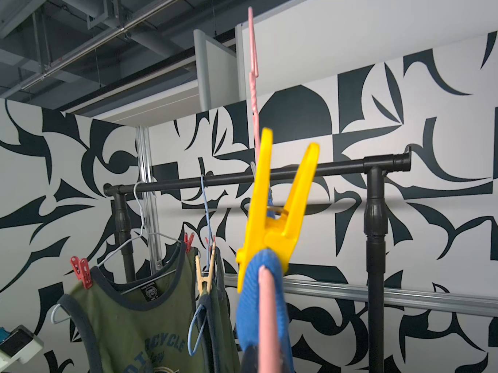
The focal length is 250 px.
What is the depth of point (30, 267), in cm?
65.0
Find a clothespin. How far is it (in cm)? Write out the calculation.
Position in the image: (80, 265)
Opposite edges: (76, 256), (90, 287)
Span in pixels = √((90 - 76)² + (287 - 256)²) = 34 px
Physical span ≈ 5.6 cm
Distance from the camera = focal length · physical span / span in pixels = 250 · 5.6 / 34 = 41.2 cm
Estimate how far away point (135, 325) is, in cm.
51.1
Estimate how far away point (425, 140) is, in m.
0.549
